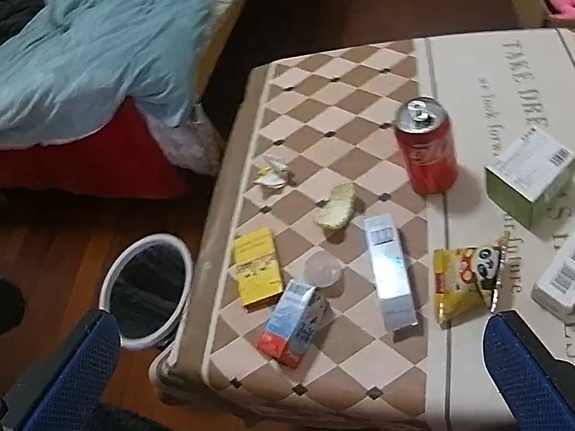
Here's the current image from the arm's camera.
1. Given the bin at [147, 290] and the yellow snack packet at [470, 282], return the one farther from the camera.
the bin
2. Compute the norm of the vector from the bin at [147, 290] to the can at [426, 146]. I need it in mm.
about 767mm
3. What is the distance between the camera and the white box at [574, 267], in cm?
about 36.8cm
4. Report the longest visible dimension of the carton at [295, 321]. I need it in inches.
about 3.5in
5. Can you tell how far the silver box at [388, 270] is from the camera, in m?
about 0.448m
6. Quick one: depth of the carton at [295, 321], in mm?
about 440mm
